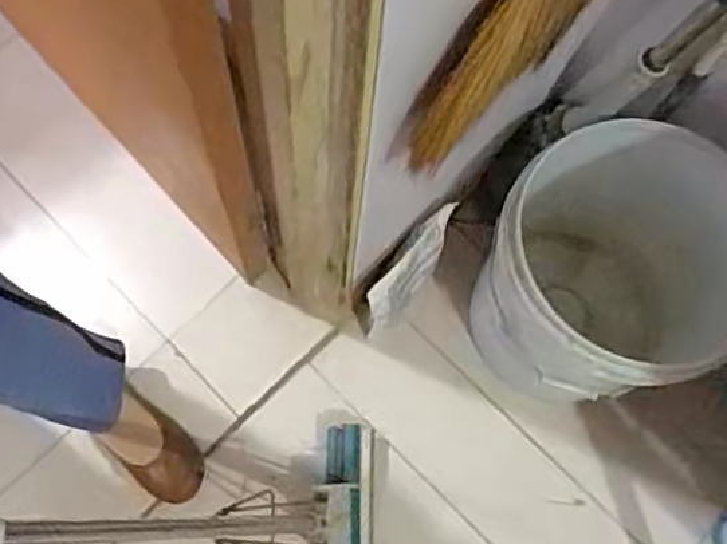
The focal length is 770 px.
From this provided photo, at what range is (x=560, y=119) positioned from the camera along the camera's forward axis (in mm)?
1106

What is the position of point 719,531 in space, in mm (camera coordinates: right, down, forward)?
(509, 372, 1131)

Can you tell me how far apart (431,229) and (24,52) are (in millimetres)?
721

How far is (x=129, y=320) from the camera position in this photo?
3.808 feet

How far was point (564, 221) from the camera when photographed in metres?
1.13

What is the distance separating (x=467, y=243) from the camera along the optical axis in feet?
4.14

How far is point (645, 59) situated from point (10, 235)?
3.072 ft

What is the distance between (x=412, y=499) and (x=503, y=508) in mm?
133

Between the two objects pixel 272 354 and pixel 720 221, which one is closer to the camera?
pixel 720 221

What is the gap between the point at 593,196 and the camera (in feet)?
3.55

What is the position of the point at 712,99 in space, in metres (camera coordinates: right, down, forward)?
(0.407, -0.202, 0.916)

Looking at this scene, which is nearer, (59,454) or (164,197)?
(59,454)

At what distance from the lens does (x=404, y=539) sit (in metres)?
1.12

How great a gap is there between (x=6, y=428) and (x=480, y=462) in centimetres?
69.2

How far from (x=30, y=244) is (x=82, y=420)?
0.34 metres

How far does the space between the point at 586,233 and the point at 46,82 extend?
872 mm

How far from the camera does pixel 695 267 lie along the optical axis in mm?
1051

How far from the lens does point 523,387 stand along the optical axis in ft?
3.85

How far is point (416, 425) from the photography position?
1155 mm

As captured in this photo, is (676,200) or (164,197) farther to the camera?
(164,197)

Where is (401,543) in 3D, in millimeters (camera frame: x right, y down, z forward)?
(54, 394, 1119)
